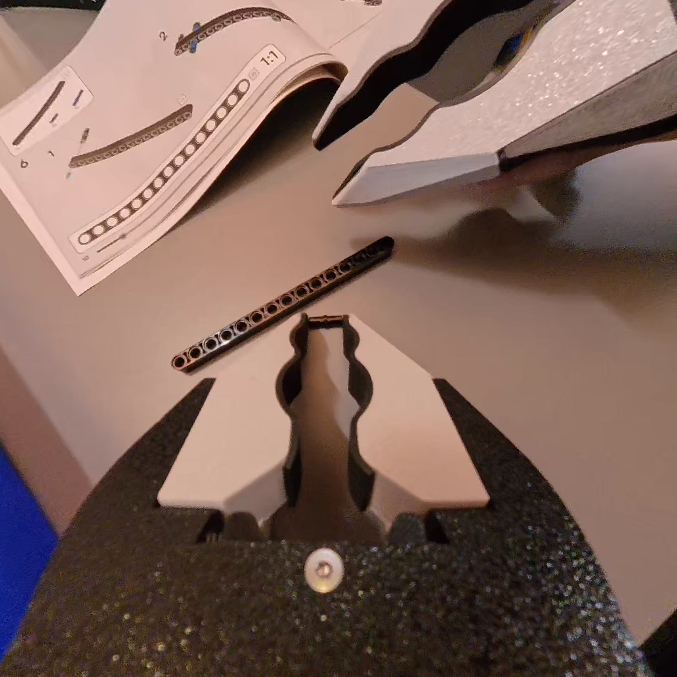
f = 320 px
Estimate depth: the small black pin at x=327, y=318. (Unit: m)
~0.151 m
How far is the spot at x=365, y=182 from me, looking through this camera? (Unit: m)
~0.126 m
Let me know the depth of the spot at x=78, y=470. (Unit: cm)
~13.4 cm
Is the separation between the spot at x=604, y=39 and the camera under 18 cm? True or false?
true
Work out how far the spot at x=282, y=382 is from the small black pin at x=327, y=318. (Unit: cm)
~6.1 cm
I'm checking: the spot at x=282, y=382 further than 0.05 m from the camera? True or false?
true
